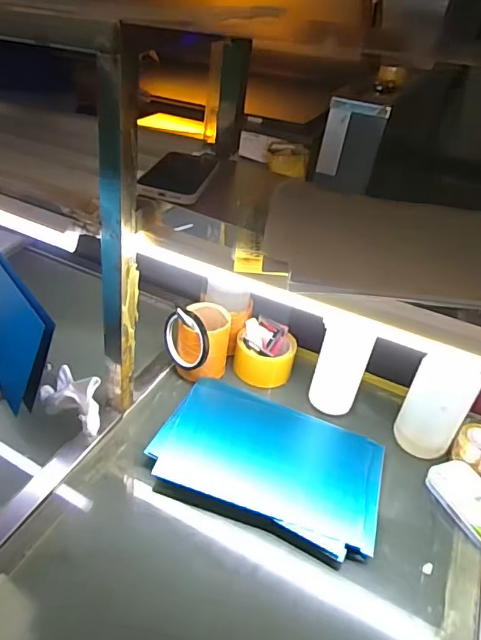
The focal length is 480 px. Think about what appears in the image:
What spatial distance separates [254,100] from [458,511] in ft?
4.711

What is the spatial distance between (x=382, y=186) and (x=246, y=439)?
76.52 inches

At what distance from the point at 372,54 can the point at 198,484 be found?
1582mm

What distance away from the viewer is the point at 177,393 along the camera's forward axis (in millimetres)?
725

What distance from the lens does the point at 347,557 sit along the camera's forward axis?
22.65 inches

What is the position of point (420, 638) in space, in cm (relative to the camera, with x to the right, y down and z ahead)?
(17.7, 32.0, 53.1)

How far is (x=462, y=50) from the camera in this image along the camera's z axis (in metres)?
2.042

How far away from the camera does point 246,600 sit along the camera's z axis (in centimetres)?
51.8

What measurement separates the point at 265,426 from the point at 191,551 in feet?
0.681

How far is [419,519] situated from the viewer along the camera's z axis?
2.131 feet

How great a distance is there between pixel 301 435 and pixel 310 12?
1486 millimetres

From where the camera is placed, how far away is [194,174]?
28.10 inches

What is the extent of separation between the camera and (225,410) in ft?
2.318

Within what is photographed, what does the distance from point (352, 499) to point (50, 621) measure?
0.359 metres

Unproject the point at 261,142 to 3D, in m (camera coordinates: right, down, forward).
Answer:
(0.063, -0.612, 1.664)

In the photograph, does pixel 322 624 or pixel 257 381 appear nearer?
pixel 322 624

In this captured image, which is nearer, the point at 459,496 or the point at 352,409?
the point at 459,496

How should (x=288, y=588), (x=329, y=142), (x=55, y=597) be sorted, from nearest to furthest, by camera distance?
(x=55, y=597), (x=288, y=588), (x=329, y=142)

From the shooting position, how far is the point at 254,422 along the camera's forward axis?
2.300 ft

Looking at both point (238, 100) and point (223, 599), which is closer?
point (223, 599)

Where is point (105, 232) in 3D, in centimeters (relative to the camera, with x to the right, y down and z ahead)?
(-15.5, -10.0, 53.3)

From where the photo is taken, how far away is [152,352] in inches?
31.52

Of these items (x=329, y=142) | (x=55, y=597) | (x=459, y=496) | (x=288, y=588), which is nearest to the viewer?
(x=55, y=597)
